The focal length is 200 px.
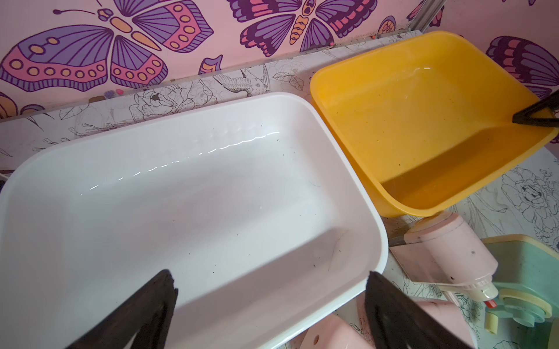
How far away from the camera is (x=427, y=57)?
40.2 centimetres

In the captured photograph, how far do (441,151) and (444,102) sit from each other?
0.12 metres

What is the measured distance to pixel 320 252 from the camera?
0.853ft

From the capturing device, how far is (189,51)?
1.146ft

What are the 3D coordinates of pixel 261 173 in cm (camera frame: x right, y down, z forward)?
(-1.3, 0.4, 29.4)

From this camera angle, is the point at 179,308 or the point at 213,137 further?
the point at 213,137

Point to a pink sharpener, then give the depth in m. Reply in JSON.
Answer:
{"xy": [441, 250], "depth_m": 0.200}

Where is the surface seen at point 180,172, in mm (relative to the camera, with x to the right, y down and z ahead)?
(-128, 2, 279)

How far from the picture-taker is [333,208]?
279 mm

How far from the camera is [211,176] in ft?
0.93

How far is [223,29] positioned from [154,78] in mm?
149

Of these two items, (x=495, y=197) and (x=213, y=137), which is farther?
(x=495, y=197)

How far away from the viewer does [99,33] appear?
0.905 ft

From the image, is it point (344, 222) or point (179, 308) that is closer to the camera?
point (179, 308)

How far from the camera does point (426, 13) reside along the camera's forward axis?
1.709 feet

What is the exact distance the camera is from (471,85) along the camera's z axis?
37.1 centimetres

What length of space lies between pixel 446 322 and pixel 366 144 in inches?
9.29

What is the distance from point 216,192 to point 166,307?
18.9 centimetres
